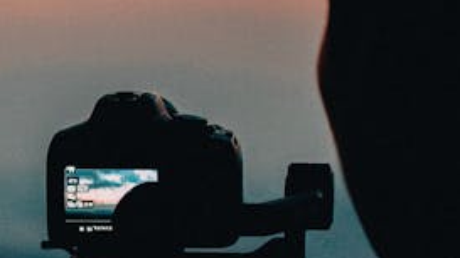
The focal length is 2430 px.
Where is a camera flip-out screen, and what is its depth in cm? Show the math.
Location: (98, 194)
Edge pixels: (66, 213), (154, 169)
Span in the image = √((154 − 66)² + (213 − 169)²) = 98 px
Real span ≈ 7.0 cm
Depth = focal length × real span / span in the image = 2430 × 7.0 / 98 = 173.6 cm
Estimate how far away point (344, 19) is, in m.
1.357
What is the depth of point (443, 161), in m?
1.305
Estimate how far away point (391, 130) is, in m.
1.326
